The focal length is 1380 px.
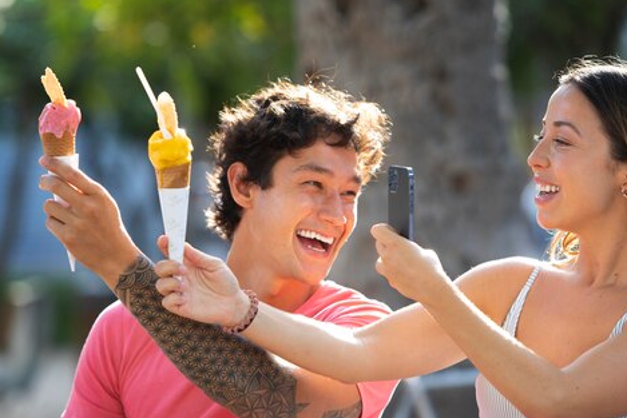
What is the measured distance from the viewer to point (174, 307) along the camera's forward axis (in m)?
2.64

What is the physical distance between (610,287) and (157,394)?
99 centimetres

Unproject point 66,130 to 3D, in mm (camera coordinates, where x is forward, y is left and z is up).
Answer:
(2655, 476, 152)

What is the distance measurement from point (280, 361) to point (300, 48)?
466cm

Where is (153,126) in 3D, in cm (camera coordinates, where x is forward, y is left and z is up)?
(2218, 258, 133)

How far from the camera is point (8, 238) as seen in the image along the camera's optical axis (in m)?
19.3

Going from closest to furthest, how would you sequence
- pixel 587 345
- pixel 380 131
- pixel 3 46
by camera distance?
pixel 587 345
pixel 380 131
pixel 3 46

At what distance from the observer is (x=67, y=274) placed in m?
26.7

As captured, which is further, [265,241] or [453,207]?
[453,207]

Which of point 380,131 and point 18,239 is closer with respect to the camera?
point 380,131

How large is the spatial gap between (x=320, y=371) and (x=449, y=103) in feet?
14.0

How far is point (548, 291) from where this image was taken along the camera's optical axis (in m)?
2.84

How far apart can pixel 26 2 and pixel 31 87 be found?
3.88 feet

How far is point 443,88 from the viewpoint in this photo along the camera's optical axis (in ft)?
22.7

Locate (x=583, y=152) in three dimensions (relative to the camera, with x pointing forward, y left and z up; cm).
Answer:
(268, -52, 11)

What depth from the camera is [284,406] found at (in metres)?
2.77

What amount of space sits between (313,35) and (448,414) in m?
2.58

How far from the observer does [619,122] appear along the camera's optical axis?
268 centimetres

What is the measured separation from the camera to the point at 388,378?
112 inches

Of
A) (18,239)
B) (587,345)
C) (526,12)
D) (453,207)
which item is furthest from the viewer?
(18,239)

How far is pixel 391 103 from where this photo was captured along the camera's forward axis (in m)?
6.91

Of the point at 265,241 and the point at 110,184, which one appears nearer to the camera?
the point at 265,241

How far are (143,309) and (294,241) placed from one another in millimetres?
443
